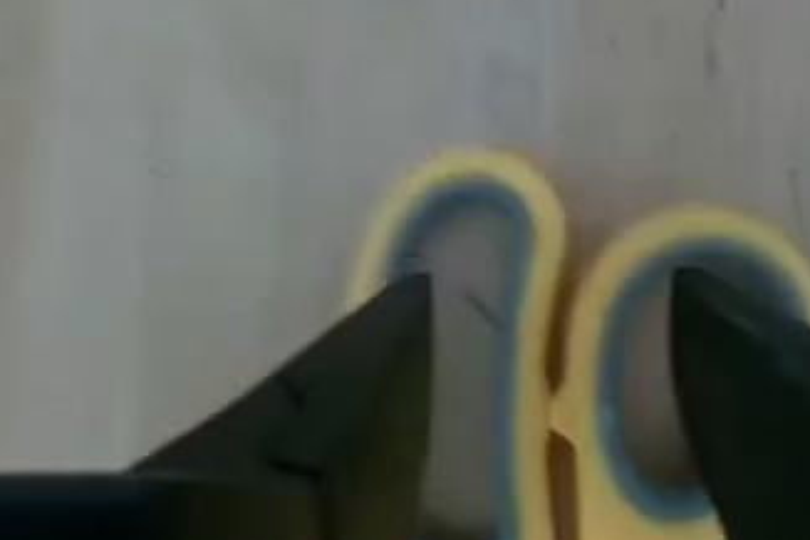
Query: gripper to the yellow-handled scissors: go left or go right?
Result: Right.
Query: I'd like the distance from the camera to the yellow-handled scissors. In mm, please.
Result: About 116 mm.
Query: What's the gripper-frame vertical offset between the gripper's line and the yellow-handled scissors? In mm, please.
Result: 36 mm down.
